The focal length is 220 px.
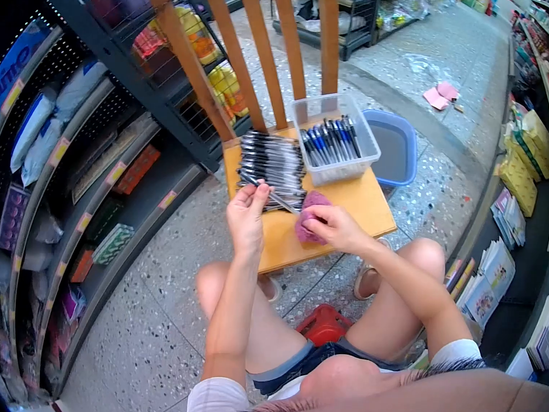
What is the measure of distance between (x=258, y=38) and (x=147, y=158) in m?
0.757

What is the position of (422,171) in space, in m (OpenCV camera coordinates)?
(0.692, -0.167, 0.867)

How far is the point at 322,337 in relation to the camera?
542 millimetres

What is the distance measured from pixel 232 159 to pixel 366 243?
0.392 metres

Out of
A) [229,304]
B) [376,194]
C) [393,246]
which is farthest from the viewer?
[393,246]

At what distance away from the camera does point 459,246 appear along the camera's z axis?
2.389ft

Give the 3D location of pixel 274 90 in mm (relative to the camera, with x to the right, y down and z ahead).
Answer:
(-2, -268, 465)

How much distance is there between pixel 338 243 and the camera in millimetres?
349

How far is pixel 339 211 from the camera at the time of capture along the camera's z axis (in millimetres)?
349

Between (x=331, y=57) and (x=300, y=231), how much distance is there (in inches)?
15.79

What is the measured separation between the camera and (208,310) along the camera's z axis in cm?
39.9

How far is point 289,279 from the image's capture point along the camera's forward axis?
0.840 metres

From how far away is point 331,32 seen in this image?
0.358 m

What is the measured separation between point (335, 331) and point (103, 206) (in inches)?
43.29

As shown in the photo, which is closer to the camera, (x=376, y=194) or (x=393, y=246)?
(x=376, y=194)

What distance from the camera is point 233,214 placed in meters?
0.354

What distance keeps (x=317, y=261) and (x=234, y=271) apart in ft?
1.868

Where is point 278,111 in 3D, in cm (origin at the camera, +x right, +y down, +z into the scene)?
(0.7, -23.7, 52.0)

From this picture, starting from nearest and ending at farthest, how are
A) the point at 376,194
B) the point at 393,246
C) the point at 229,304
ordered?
1. the point at 229,304
2. the point at 376,194
3. the point at 393,246

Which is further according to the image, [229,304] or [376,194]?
[376,194]

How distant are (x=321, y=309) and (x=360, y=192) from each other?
460 millimetres

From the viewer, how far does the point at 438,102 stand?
3.004ft
